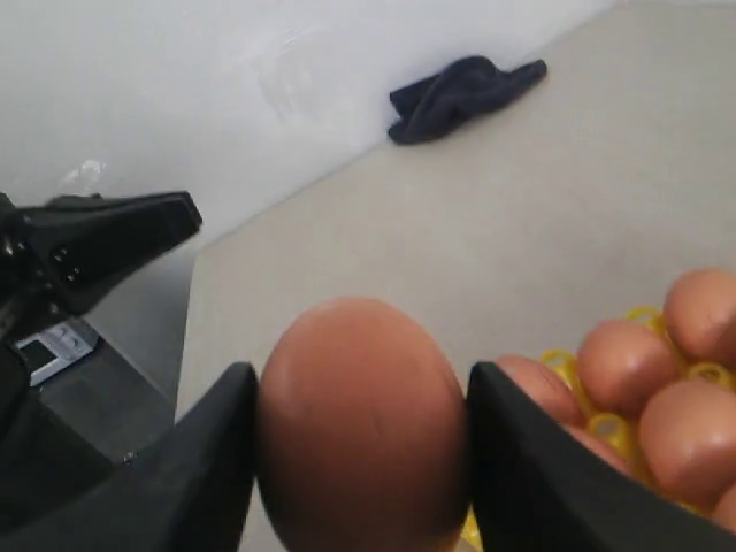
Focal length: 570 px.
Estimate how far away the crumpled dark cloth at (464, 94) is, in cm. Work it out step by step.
Actual span ≈ 7.6 cm
Endpoints: (450, 64), (476, 117)
Apparent span = √((476 - 450)² + (117 - 64)²) = 59 px
Distance from the camera = focal length · actual span / apparent span = 570 · 7.6 / 59 = 73.4 cm
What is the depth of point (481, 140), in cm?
64.4
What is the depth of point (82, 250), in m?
0.278
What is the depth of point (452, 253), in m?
0.491
